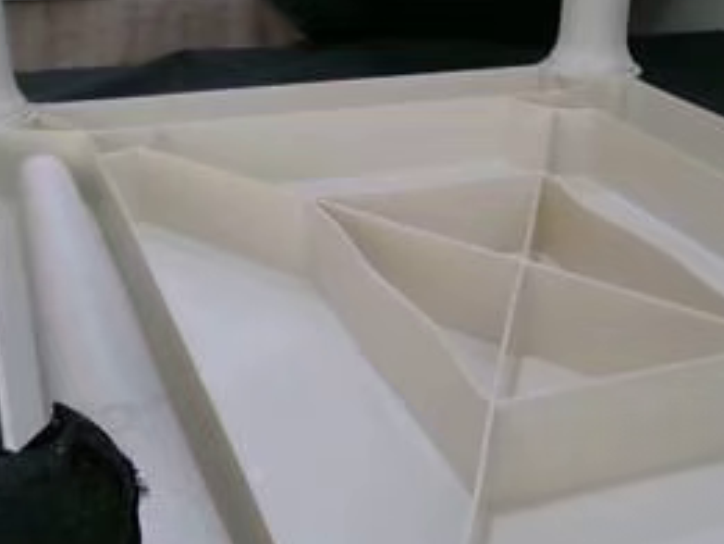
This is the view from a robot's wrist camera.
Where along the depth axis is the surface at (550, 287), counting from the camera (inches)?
13.6 in
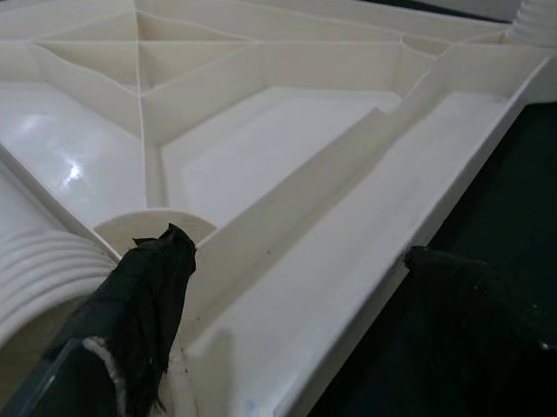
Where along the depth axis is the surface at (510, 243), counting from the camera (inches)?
5.8 in
